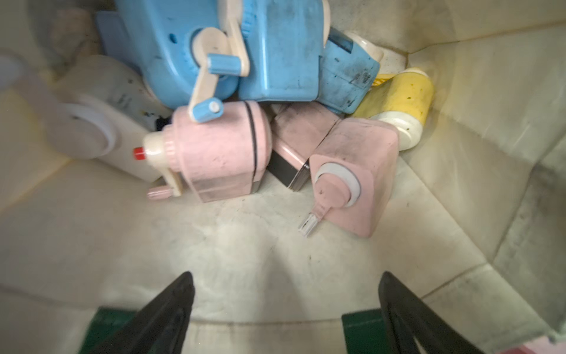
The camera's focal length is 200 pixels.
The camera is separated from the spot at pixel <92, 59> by 13.6 cm.
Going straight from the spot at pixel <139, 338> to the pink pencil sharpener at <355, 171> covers 13.2 cm.
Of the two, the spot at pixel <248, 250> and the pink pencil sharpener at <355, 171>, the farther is the spot at pixel <248, 250>.
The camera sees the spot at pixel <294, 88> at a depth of 14.2 cm.
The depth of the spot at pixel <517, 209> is 9.9 cm.
